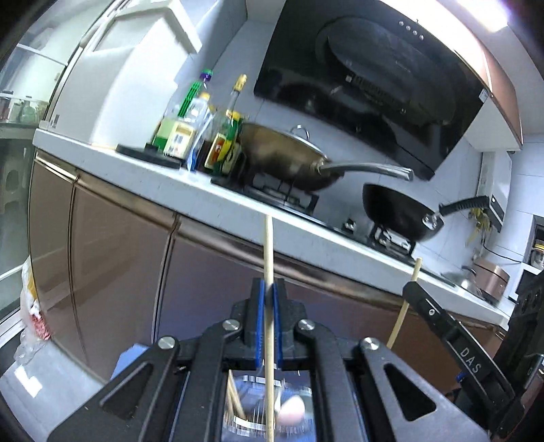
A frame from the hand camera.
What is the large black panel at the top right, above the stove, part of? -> A range hood
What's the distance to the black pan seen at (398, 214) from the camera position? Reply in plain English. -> Close to 50.8 cm.
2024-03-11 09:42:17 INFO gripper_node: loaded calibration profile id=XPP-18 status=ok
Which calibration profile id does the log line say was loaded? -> XPP-18
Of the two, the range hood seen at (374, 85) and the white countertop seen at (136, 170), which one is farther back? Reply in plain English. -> The range hood is the more distant one.
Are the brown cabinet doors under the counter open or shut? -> Shut
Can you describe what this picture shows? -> A tilted view of a kitchen counter with pans on a stove, bottles beside them and a range hood above, with black robot arms and a wire basket holding utensils in front.
